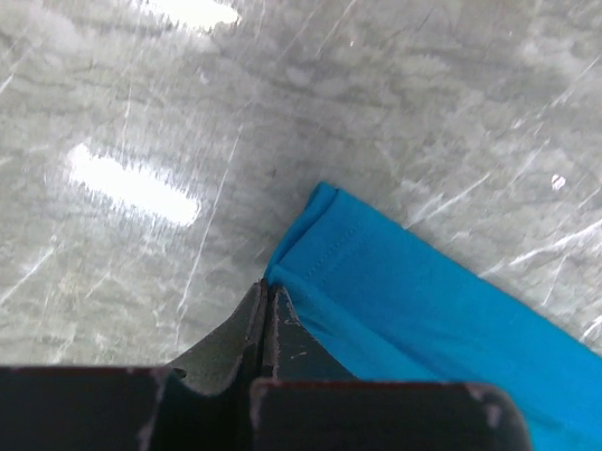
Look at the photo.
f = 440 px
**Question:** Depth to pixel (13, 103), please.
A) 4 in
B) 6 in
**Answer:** B)

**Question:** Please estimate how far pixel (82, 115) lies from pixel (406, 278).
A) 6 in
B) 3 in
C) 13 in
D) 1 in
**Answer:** A)

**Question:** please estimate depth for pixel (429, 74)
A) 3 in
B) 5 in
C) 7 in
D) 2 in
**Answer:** C)

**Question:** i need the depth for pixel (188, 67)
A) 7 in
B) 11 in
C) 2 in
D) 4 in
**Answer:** A)

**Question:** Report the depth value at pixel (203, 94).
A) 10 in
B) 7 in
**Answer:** B)

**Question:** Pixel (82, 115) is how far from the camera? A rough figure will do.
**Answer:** 7 in

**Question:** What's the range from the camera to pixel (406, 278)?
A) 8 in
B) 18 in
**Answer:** A)

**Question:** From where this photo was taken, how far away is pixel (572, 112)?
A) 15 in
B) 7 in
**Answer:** B)

